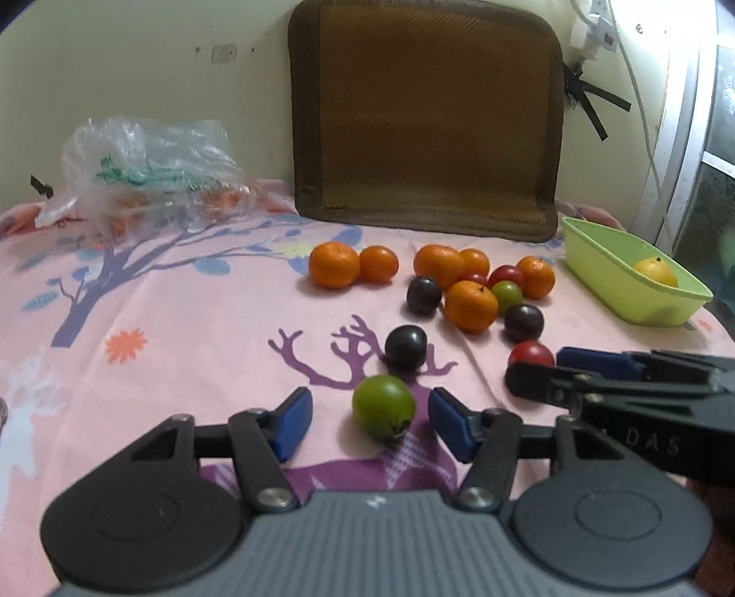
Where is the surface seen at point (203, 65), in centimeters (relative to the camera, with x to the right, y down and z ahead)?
(-22.4, -32.3, 30.8)

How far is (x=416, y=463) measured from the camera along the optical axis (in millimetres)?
142

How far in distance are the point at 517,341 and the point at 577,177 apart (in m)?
0.426

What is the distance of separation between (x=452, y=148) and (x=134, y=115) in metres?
0.447

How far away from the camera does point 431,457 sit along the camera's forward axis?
14.5cm

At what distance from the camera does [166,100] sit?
1.060 ft

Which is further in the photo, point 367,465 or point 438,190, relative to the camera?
point 438,190

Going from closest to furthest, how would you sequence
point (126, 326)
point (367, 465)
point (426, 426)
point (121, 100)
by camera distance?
1. point (367, 465)
2. point (426, 426)
3. point (126, 326)
4. point (121, 100)

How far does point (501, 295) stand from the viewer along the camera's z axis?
240 millimetres

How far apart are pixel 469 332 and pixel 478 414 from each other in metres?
0.120

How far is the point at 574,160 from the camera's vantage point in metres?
0.451

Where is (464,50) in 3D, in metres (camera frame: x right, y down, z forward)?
(0.111, -0.341, 0.330)

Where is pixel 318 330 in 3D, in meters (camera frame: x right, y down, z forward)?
(-0.036, 0.009, 0.211)

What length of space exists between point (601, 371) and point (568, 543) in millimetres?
151

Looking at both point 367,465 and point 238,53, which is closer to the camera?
point 367,465

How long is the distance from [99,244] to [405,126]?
1.288 ft

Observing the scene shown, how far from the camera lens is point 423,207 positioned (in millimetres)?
423

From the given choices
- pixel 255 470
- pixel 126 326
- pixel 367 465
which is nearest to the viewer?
pixel 255 470

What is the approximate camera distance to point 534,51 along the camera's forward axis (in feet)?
1.080

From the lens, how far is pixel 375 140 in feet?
1.303

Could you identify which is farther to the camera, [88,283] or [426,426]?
[88,283]

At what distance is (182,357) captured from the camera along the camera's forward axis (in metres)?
0.174

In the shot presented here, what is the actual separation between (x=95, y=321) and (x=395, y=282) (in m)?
0.234
